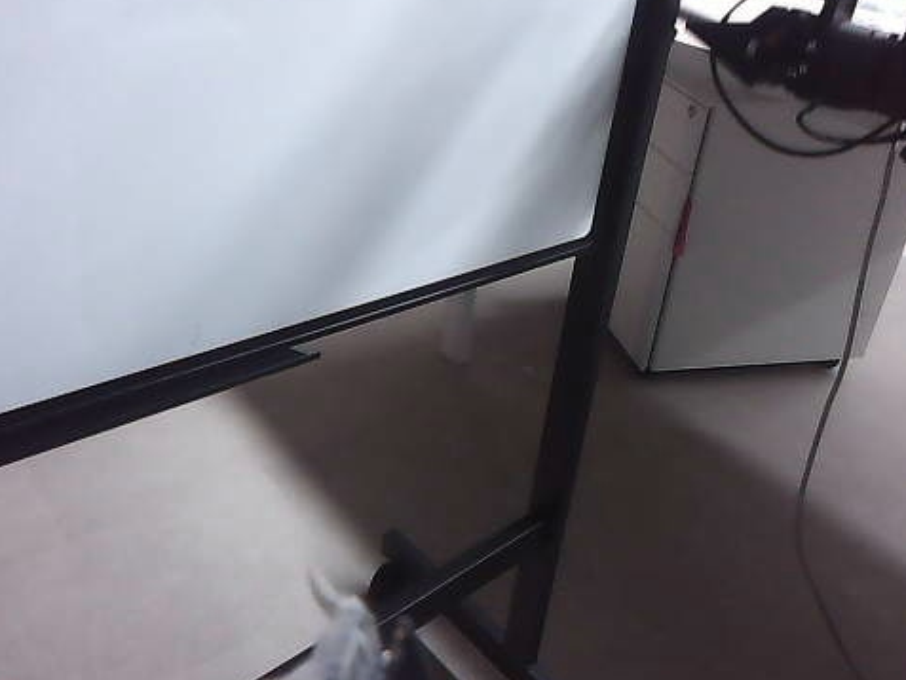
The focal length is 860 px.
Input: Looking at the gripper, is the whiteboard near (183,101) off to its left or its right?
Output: left
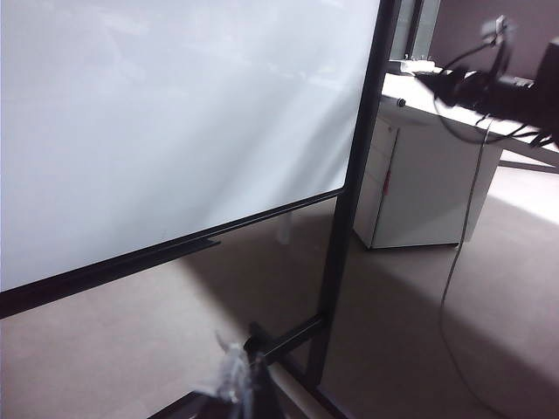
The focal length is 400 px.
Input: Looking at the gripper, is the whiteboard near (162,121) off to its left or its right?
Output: left
